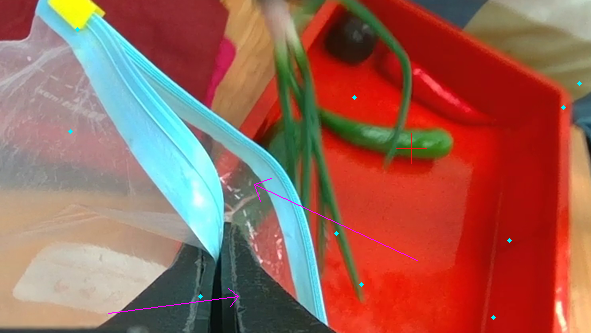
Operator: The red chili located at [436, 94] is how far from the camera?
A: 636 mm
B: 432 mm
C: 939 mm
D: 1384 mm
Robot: A
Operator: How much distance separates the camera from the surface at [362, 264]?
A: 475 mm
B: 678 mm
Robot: A
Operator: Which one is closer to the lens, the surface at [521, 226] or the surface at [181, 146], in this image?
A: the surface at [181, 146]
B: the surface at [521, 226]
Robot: A
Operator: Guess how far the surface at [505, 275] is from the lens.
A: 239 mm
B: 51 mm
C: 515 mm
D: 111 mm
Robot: C
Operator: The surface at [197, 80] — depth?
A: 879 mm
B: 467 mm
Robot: B
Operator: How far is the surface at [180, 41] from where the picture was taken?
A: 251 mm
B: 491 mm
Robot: B
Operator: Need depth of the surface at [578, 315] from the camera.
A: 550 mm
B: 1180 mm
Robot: A
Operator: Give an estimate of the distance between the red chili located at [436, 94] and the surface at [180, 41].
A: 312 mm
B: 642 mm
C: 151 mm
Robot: A
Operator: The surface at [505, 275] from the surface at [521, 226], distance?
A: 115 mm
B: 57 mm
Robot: B
